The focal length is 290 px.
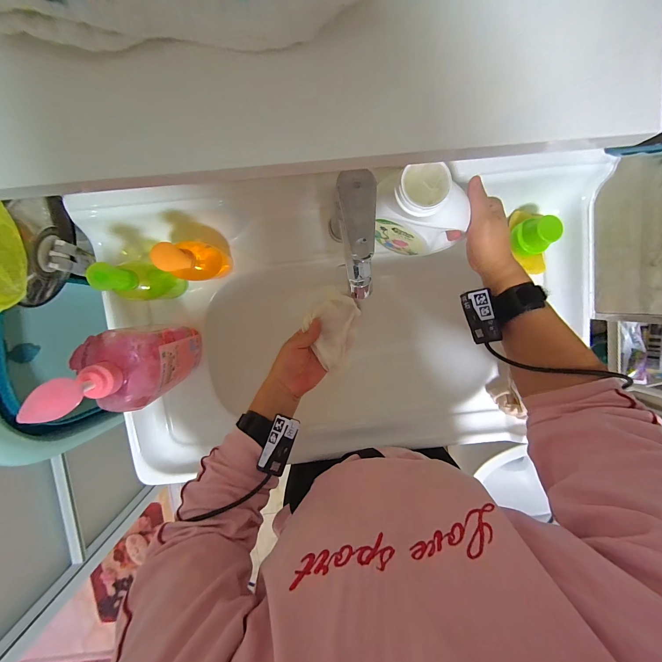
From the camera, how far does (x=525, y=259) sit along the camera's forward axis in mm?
488

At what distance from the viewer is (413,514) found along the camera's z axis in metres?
0.298

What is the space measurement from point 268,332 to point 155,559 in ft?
1.187

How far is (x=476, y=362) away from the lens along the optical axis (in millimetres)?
582

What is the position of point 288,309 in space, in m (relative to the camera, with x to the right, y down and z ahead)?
(-0.083, -0.043, 0.561)

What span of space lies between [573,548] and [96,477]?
106.2 cm

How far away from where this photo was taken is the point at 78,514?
76.7 cm

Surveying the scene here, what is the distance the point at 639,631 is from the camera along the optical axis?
15.6 cm

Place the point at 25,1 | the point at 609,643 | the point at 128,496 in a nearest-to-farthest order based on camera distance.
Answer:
1. the point at 25,1
2. the point at 609,643
3. the point at 128,496

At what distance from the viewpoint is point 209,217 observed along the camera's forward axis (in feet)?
1.492

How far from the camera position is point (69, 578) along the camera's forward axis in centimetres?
72.9

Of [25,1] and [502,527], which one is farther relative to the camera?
[502,527]

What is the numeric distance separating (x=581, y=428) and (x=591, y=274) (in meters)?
0.346

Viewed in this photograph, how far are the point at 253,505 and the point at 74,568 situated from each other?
2.635 ft

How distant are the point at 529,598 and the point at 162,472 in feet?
1.761

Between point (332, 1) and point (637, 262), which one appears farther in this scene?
point (637, 262)

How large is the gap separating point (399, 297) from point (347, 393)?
0.796 feet

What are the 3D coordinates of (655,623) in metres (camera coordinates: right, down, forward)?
(0.175, 0.158, 0.154)

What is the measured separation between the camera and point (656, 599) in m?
0.161

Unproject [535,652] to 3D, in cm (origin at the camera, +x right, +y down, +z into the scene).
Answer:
(11.7, 18.4, 16.4)

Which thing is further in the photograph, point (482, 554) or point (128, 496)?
point (128, 496)

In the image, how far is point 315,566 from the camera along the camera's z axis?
246 mm

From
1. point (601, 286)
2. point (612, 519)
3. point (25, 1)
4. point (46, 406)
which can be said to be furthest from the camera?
point (601, 286)
